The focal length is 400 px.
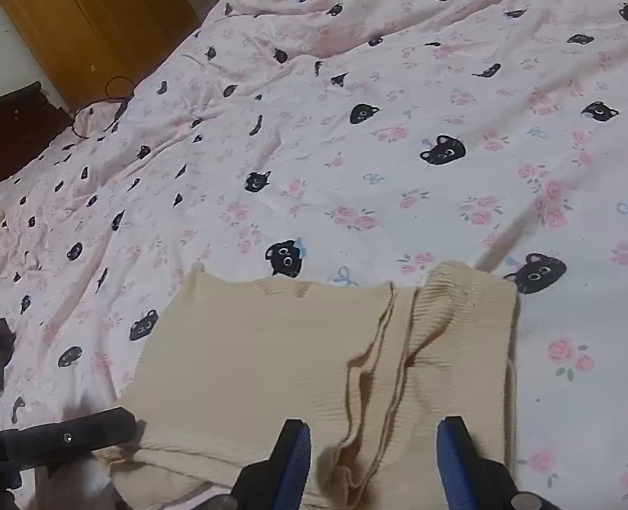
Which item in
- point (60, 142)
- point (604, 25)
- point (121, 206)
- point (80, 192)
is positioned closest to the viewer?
point (604, 25)

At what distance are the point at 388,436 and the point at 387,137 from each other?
0.243 metres

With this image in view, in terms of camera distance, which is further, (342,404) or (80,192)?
(80,192)

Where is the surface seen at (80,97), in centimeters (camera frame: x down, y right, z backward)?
(-76.7, -109.0, -152.6)

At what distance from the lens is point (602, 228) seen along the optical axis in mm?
173

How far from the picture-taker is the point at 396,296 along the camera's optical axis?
0.186 metres

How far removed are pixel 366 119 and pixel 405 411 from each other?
285 millimetres

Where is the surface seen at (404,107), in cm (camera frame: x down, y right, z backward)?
(-13.9, 7.9, -34.8)

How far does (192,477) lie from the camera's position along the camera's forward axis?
0.162 m

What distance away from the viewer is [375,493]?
0.127 metres

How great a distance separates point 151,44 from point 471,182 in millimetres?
1846

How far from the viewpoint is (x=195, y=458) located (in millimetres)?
163

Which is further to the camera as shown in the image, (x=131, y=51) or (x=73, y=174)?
(x=131, y=51)

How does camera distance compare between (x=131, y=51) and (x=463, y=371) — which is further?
(x=131, y=51)

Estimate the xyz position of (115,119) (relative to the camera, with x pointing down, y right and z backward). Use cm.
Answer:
(-41.9, -59.2, -104.0)

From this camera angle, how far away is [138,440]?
18.2cm

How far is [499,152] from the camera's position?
0.254 meters

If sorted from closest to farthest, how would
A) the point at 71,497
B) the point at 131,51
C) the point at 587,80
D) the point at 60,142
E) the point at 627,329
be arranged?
1. the point at 627,329
2. the point at 71,497
3. the point at 587,80
4. the point at 60,142
5. the point at 131,51

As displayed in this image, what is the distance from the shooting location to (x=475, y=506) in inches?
2.58

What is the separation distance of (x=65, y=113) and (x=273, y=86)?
58.07 inches

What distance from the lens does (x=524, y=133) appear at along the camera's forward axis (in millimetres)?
256

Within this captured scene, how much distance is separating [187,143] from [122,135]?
231 mm

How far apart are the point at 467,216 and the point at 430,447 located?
141mm
